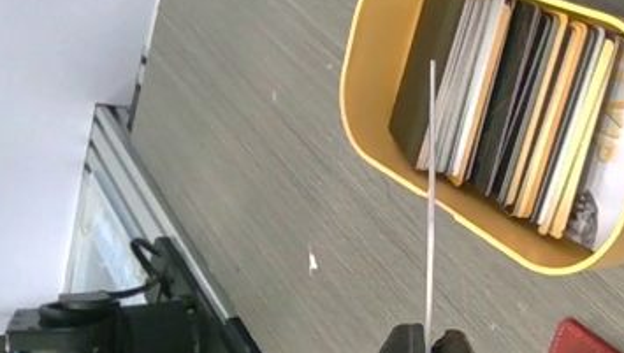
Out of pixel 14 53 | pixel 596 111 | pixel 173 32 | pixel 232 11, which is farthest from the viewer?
pixel 14 53

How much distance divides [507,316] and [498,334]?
11mm

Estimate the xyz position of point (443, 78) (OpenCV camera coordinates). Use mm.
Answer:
(61, -45, 350)

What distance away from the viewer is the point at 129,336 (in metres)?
0.60

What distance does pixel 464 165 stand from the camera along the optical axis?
35.2cm

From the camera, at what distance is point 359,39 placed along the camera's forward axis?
0.40 metres

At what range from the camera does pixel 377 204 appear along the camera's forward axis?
451 mm

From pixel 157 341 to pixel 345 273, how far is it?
0.21 meters

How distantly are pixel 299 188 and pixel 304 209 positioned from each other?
0.050 ft

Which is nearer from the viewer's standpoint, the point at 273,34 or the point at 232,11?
the point at 273,34

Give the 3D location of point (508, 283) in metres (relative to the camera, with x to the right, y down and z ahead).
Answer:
(0.097, 0.052, 0.361)

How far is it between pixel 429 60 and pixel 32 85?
551 millimetres

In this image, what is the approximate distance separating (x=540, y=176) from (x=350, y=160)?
17.4 centimetres

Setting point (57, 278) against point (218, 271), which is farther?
point (57, 278)

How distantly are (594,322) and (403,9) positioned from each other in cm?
18.3

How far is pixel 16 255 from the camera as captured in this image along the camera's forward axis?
35.64 inches

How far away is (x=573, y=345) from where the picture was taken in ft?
1.06

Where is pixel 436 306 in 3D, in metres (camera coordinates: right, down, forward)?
(0.068, 0.071, 0.405)

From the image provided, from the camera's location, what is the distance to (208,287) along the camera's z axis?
2.100 feet

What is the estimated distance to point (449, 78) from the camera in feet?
1.15

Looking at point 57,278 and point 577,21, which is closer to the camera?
point 577,21

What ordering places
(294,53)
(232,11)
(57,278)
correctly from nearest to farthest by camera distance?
(294,53) → (232,11) → (57,278)

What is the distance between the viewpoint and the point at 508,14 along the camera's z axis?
13.02 inches
